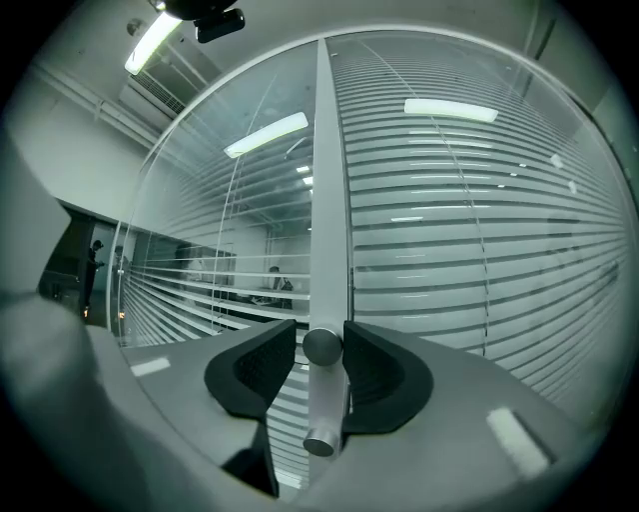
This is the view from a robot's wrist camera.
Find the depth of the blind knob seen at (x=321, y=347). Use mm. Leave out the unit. 103
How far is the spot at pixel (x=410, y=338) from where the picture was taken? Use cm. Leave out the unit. 6.8
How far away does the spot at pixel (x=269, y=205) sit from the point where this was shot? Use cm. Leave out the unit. 20.5
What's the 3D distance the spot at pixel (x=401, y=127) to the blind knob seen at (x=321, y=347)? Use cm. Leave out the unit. 27.6
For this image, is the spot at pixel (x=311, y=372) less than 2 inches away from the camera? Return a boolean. False
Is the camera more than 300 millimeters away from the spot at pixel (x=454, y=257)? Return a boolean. False
